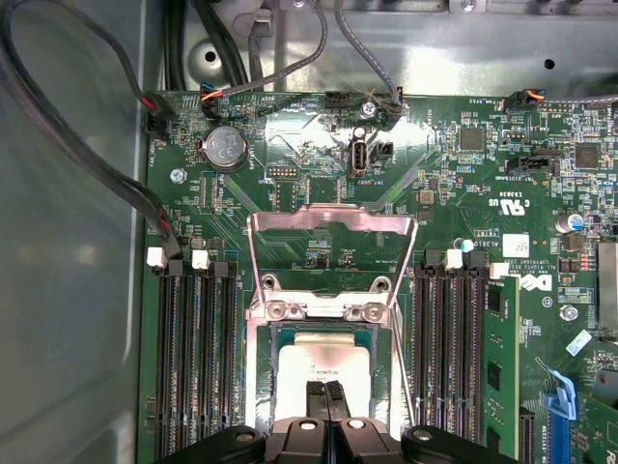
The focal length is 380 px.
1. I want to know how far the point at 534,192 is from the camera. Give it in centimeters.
18.8 cm.
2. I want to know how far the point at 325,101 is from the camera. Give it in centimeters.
18.8 cm.
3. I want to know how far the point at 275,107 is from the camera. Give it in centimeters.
19.1 cm.
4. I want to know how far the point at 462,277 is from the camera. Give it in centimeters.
17.8 cm.
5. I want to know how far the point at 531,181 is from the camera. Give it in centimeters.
18.8 cm.
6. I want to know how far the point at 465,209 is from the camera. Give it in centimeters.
18.8 cm.
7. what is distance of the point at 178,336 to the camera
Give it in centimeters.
18.4 cm.
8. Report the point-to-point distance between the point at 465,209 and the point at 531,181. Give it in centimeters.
3.6 cm.
